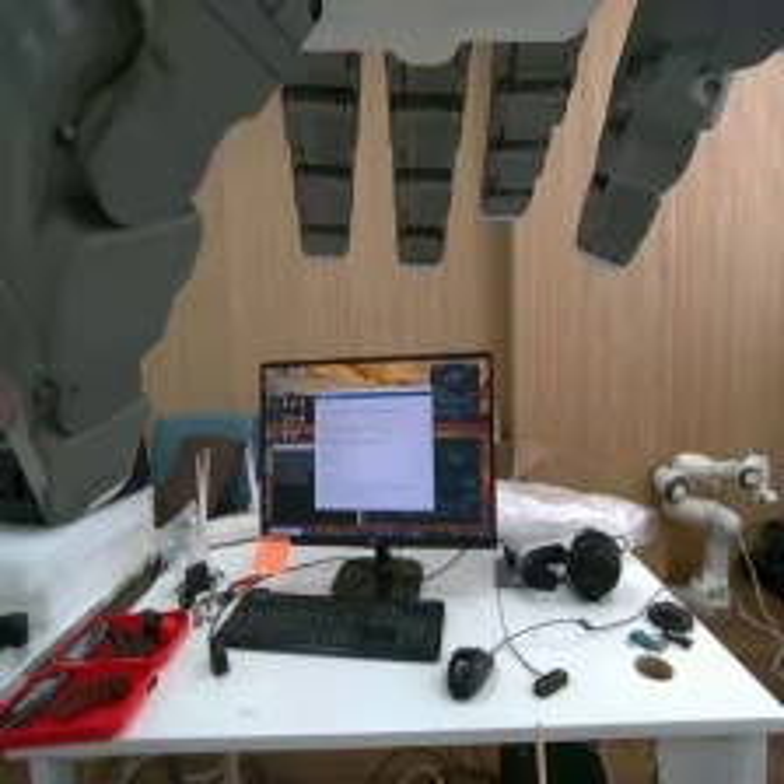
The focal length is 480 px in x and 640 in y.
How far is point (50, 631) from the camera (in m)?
0.96
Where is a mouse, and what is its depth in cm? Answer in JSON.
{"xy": [470, 673], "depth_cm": 76.7}
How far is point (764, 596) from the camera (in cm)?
252.5
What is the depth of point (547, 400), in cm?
246.2
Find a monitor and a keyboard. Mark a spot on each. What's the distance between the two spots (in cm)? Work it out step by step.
Monitor: pixel (376, 456), depth ≈ 106.7 cm
Keyboard: pixel (334, 628), depth ≈ 91.9 cm
Gap in the image plane ≈ 24.5 cm
Depth gap = 106.7 - 91.9 = 14.8 cm
Straight-line distance = sqrt(gap in the image plane^2 + depth gap^2) = sqrt(24.5^2 + 14.8^2) = 28.6 cm
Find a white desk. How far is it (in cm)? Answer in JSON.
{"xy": [523, 705], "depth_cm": 74.1}
